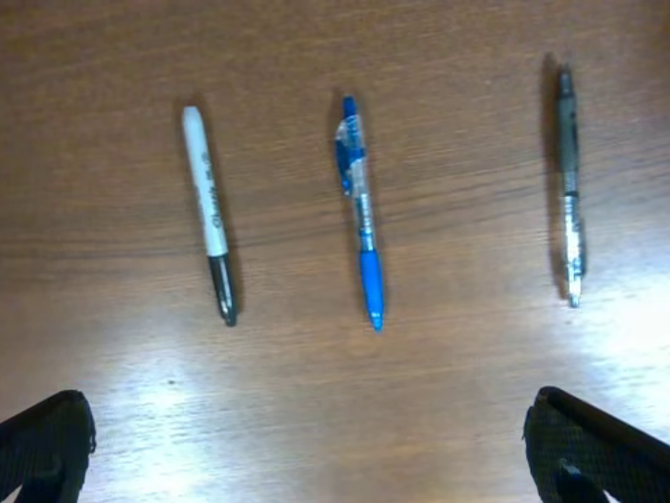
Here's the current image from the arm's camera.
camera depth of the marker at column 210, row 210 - 10 inches
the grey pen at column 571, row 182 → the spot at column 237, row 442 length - 11 inches
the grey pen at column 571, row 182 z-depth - 10 inches
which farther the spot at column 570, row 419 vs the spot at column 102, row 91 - the spot at column 102, row 91
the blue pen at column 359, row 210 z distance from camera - 11 inches
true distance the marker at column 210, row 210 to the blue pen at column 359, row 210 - 3 inches
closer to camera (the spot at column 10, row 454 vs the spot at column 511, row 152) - the spot at column 10, row 454
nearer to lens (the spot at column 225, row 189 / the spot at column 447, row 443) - the spot at column 225, row 189
